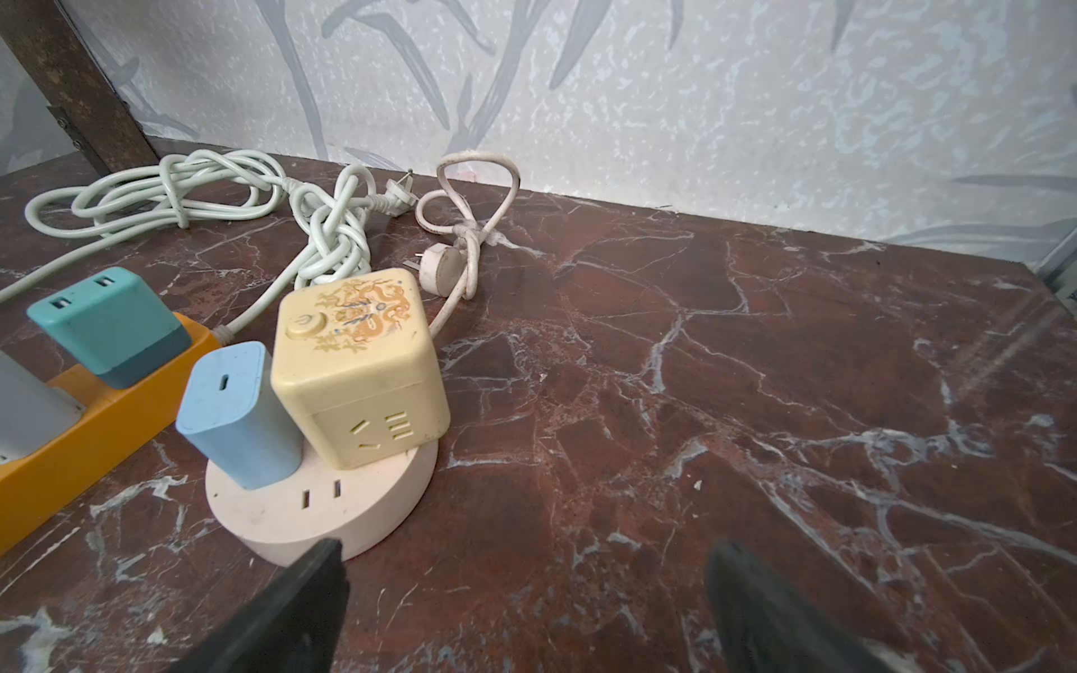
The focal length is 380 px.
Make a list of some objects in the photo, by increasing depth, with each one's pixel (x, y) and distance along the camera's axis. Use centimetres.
- yellow cube power adapter: [355, 367], 13.7 cm
- light blue USB charger: [230, 410], 14.3 cm
- round white power strip: [359, 507], 16.0 cm
- teal USB charger: [110, 321], 18.9 cm
- white power cord: [452, 273], 28.7 cm
- white power cord: [122, 206], 34.4 cm

